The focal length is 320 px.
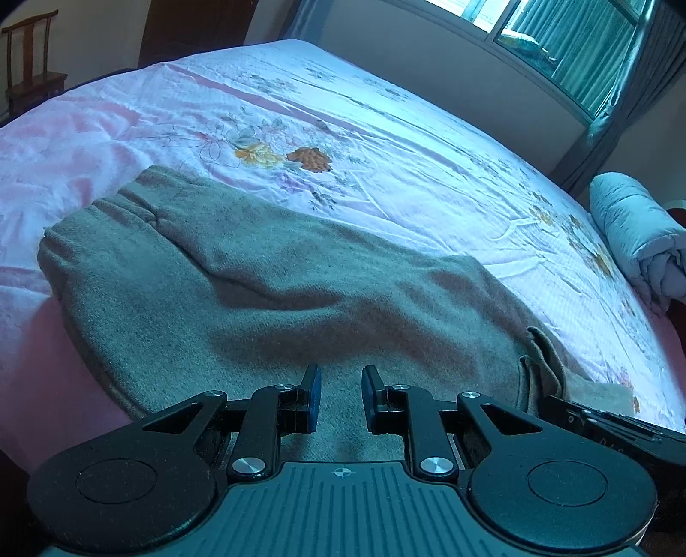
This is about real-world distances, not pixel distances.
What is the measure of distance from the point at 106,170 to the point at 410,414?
0.331 meters

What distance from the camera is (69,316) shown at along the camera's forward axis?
0.114 metres

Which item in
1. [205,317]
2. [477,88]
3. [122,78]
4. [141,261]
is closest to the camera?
[141,261]

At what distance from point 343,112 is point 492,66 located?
51.11 inches

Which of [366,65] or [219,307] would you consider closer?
[219,307]

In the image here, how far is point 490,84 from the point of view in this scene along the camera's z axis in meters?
1.264

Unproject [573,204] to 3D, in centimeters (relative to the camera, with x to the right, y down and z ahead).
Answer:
(96.7, -38.2, 104.6)

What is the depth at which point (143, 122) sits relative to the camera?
0.308m

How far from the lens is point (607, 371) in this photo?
1.171 ft

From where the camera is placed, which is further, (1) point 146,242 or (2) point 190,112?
(2) point 190,112

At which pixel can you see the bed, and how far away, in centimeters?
(386,142), 51.2 centimeters

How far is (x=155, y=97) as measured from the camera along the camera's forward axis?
0.352 metres

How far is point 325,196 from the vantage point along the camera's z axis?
337mm

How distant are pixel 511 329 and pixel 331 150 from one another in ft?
1.098

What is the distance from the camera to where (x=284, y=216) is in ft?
0.884

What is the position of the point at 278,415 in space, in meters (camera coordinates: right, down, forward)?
(-0.018, 0.034, 0.085)

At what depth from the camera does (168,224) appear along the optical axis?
0.599ft

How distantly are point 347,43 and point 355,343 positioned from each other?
1709 millimetres
